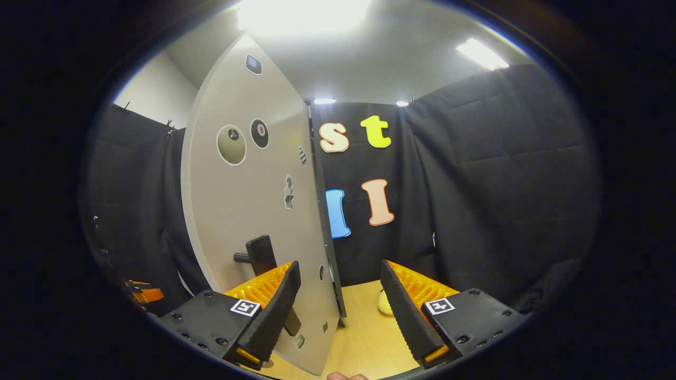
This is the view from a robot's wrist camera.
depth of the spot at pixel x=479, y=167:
65.7 cm
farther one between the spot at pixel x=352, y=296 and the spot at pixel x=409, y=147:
the spot at pixel x=409, y=147
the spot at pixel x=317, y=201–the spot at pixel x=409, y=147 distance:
91.0 cm
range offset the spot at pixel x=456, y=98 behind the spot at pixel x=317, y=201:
24.6 cm
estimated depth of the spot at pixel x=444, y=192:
87.5 cm
